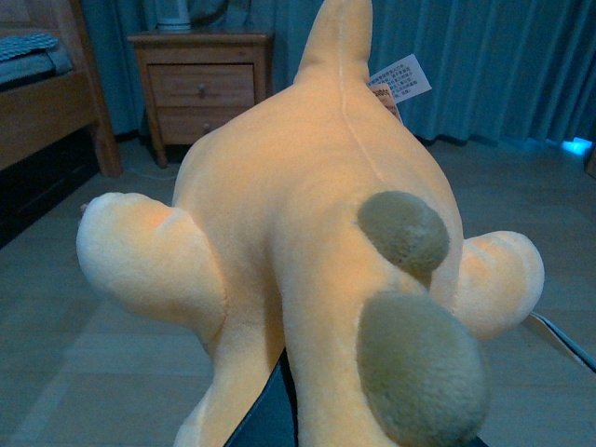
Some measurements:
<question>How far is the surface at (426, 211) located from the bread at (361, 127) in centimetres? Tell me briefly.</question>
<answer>I can't tell, because I don't see any bread.</answer>
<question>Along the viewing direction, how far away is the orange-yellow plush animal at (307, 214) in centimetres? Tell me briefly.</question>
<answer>The distance between the lens and the orange-yellow plush animal at (307, 214) is 8.3 cm.</answer>
